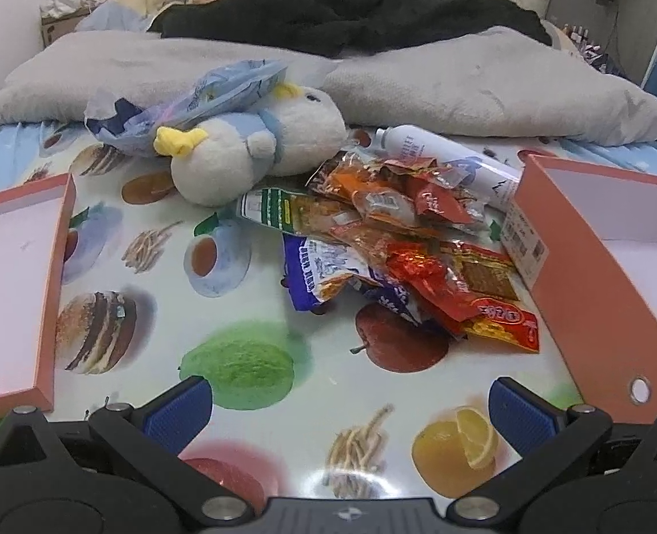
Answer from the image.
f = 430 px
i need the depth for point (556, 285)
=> about 37.8 cm
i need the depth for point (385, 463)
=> about 28.5 cm
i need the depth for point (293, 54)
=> about 67.3 cm
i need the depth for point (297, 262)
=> about 39.4 cm
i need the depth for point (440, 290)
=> about 38.0 cm
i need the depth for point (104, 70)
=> about 61.1 cm
